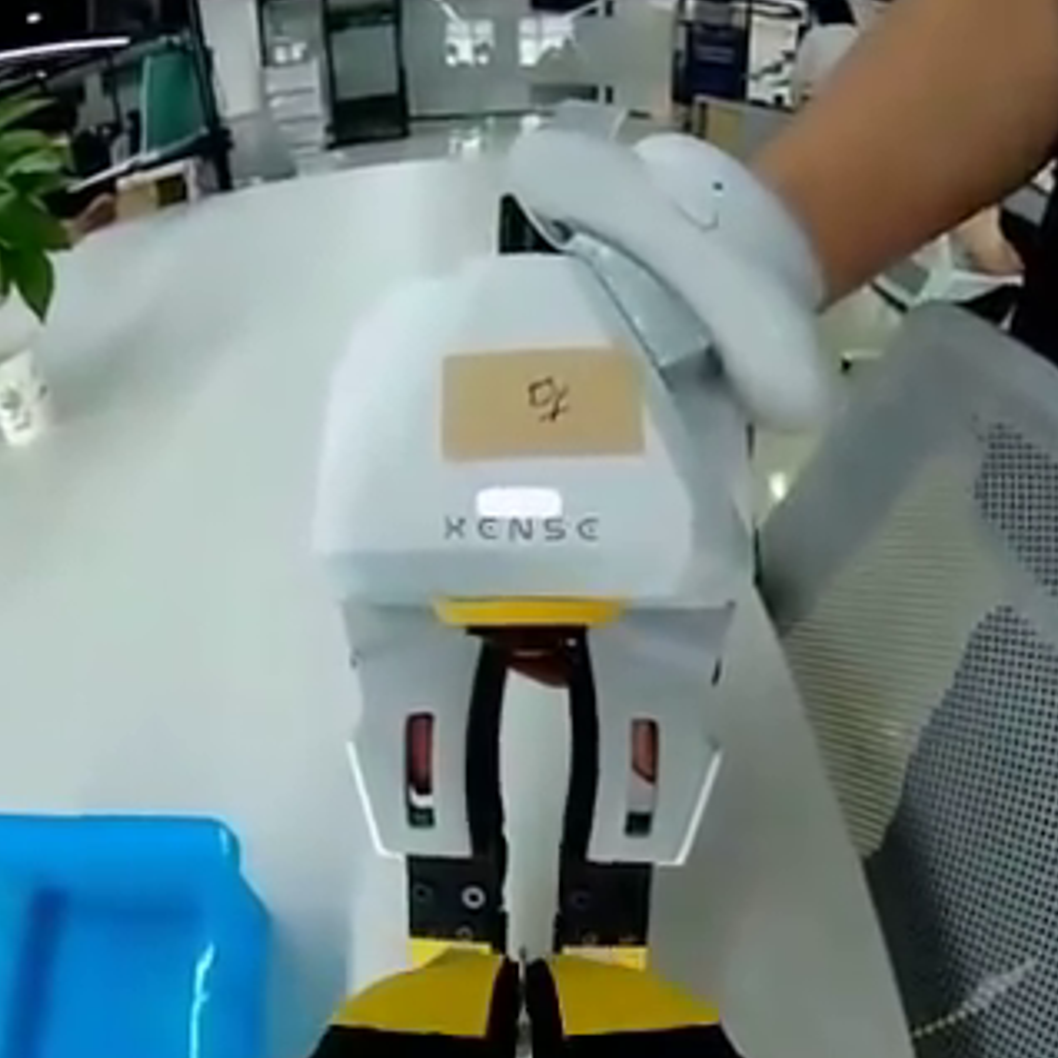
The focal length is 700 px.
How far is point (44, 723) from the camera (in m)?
0.279
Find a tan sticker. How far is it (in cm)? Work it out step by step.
Pixel: (540, 400)
Opposite edges: (442, 407), (638, 399)
Size in pixels = √((638 − 442)² + (407 − 399)²) = 196 px
Real size ≈ 2.5 cm
Depth = focal length × real size ÷ size in pixels = 700 × 2.5 ÷ 196 = 8.9 cm
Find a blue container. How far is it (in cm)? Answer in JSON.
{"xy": [88, 986], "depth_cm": 19.5}
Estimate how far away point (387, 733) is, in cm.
15.6
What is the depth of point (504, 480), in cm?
8.5
